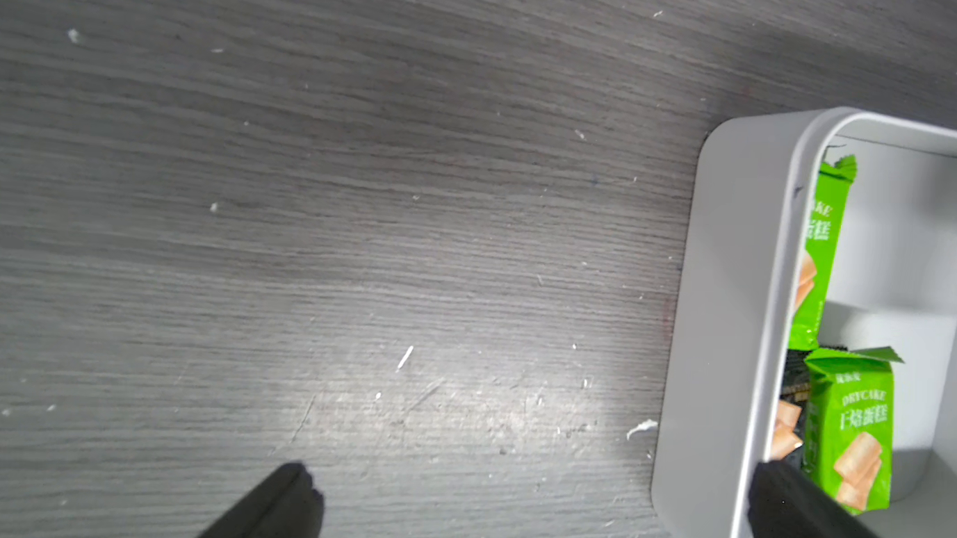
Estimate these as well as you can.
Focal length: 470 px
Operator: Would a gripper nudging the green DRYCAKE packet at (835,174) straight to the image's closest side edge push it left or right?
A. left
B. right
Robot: B
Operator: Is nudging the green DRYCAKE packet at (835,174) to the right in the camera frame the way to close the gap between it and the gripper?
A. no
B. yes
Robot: A
